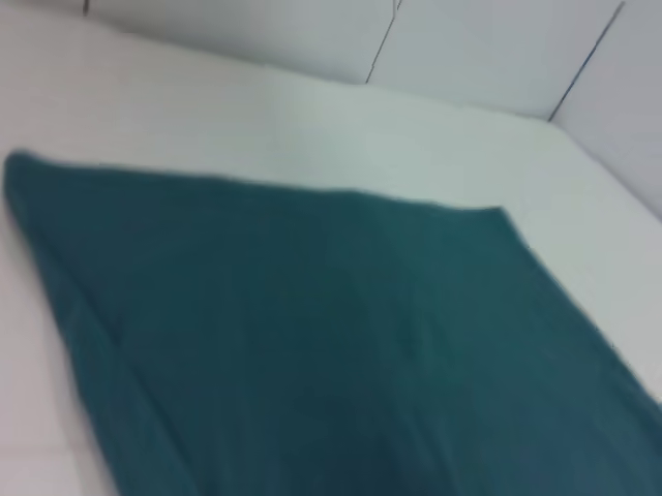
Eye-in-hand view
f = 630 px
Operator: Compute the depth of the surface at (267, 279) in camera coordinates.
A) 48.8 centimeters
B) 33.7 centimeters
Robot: A) 48.8 centimeters
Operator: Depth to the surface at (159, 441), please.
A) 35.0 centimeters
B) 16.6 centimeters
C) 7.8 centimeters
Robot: A) 35.0 centimeters
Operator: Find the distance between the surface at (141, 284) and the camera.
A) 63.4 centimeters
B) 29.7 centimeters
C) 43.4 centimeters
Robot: C) 43.4 centimeters
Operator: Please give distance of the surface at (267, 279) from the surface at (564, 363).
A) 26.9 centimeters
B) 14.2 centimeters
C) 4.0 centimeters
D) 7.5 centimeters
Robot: A) 26.9 centimeters
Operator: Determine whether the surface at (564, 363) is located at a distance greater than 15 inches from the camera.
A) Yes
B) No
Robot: A) Yes
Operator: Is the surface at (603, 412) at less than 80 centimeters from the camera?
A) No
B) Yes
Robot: B) Yes
